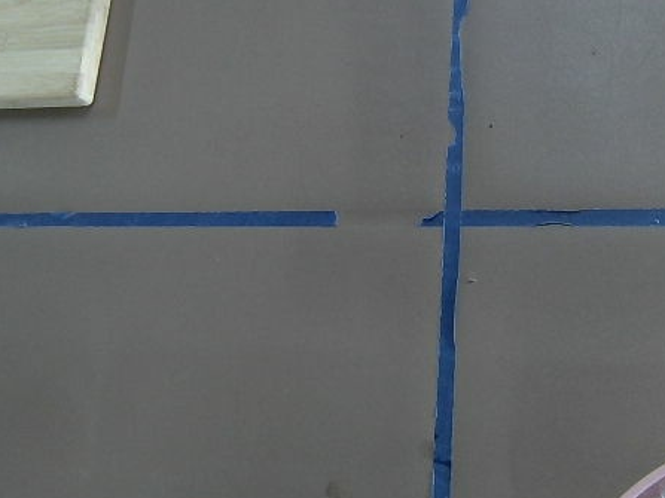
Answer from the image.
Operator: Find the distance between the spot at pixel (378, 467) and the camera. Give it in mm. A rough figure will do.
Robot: approximately 387 mm
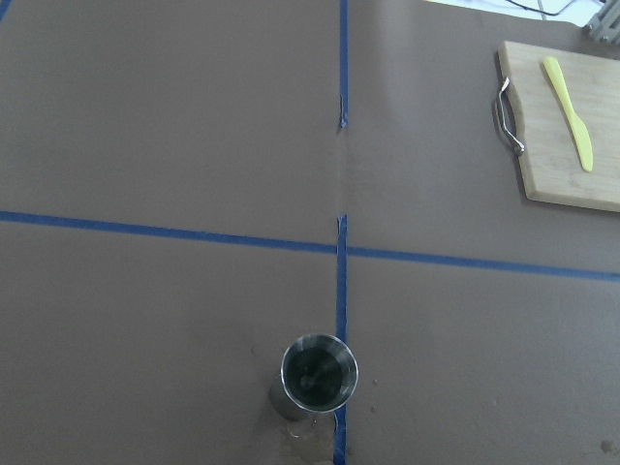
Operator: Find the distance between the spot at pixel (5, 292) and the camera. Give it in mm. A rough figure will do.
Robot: approximately 383 mm
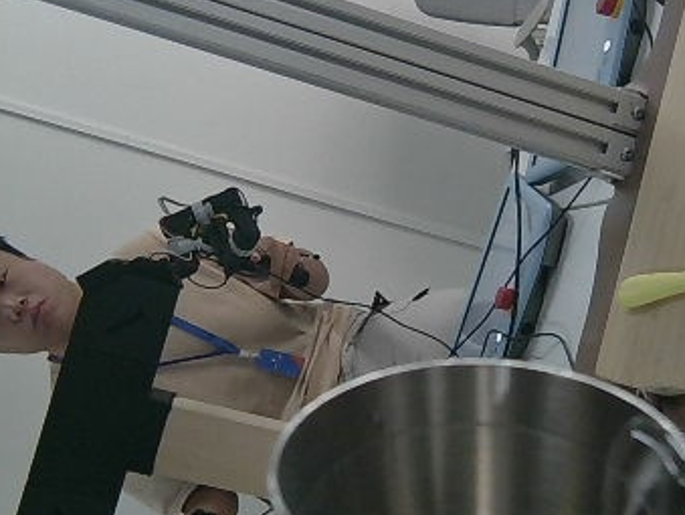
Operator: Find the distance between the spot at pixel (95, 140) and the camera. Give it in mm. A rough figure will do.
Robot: approximately 2563 mm
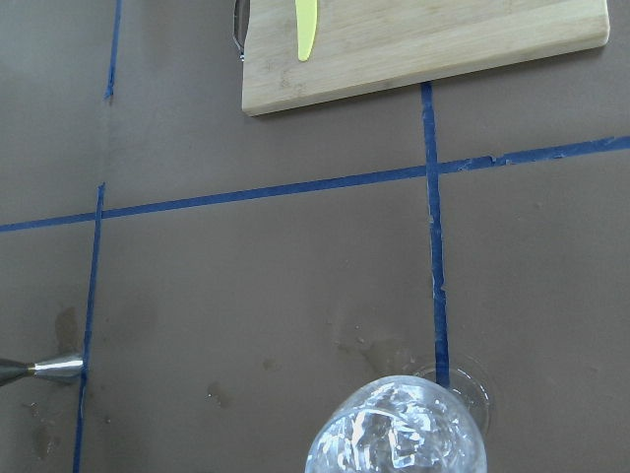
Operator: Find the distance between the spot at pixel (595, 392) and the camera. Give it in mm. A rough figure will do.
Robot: approximately 323 mm
